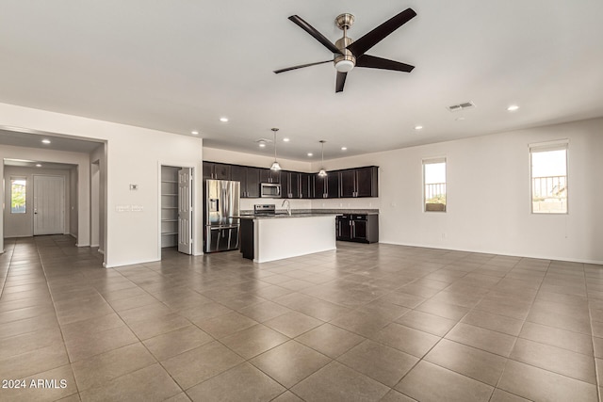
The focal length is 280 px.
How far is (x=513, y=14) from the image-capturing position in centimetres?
227

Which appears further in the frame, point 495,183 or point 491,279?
point 495,183

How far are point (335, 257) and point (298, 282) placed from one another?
2.08 meters

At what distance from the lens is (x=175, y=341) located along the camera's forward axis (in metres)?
2.36

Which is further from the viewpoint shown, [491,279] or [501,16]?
[491,279]

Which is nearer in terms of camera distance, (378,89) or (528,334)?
(528,334)

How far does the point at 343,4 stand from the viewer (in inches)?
84.4

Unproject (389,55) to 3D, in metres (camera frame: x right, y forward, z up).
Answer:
(0.91, 2.87, 1.50)

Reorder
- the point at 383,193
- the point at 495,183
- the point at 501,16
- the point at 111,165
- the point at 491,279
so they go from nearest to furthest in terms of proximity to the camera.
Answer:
the point at 501,16 < the point at 491,279 < the point at 111,165 < the point at 495,183 < the point at 383,193

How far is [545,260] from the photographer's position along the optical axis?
5520 mm

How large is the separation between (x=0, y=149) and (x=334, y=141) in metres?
8.38

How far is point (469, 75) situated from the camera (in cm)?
335

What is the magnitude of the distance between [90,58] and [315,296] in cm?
360

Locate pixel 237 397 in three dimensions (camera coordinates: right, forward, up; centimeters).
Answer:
(-38, 167, -118)

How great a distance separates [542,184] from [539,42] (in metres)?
4.24

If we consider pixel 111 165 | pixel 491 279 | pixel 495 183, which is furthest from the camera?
pixel 495 183

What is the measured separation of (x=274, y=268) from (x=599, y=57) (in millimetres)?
4958

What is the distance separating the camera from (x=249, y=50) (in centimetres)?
276

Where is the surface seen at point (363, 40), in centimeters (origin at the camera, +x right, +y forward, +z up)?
(48, 219, 126)

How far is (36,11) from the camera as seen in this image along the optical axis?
220 cm

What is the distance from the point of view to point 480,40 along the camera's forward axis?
2600 mm

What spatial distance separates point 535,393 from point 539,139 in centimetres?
578

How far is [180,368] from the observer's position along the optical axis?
6.47 ft
